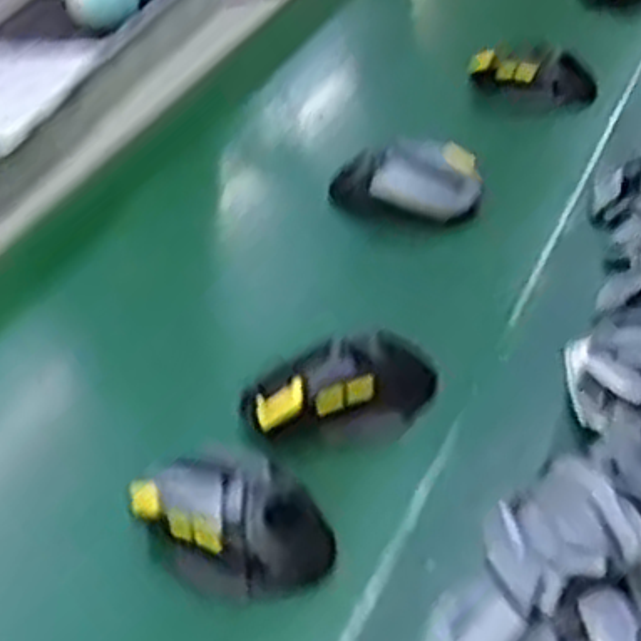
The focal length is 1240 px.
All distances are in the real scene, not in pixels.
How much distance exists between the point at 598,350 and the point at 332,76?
106.0 centimetres

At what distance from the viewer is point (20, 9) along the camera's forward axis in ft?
3.637

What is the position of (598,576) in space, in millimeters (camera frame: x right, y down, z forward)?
(124, 114, 555)

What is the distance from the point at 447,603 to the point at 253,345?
2.466 ft

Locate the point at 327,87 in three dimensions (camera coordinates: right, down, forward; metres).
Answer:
(0.009, -0.327, 1.731)

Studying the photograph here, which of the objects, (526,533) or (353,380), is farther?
(353,380)

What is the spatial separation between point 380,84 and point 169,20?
0.542m

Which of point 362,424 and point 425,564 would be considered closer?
point 425,564

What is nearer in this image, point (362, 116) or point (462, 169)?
point (462, 169)

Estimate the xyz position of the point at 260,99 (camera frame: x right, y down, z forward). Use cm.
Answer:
(-8.7, -31.9, 178.5)

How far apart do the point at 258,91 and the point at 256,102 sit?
1.9cm

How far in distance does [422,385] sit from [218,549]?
178 millimetres

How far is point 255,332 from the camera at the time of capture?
1.333 metres

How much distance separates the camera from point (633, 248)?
0.825 metres

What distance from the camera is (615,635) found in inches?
20.46

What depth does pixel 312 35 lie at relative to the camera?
167.0 cm

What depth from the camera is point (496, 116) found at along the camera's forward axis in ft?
3.544

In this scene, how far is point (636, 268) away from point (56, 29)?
581 mm

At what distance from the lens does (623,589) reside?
1.889ft

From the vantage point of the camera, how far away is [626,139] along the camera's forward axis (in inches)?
37.20

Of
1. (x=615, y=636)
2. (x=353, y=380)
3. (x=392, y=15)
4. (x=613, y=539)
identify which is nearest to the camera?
(x=615, y=636)

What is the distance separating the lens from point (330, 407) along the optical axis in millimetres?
725

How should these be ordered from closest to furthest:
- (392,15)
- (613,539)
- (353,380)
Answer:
(613,539) → (353,380) → (392,15)
